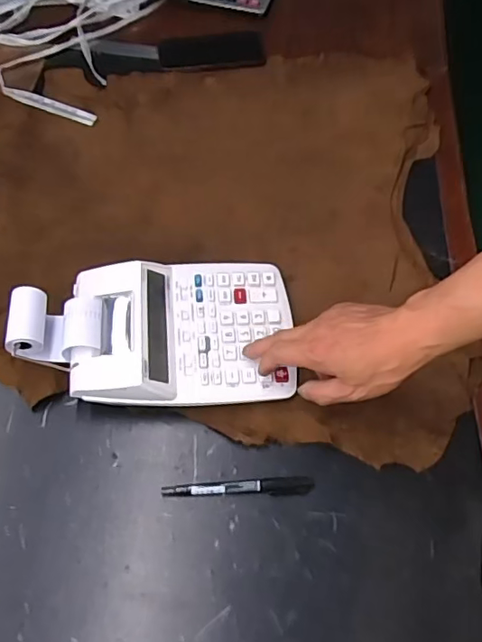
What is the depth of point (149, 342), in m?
0.533
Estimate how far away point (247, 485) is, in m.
0.512
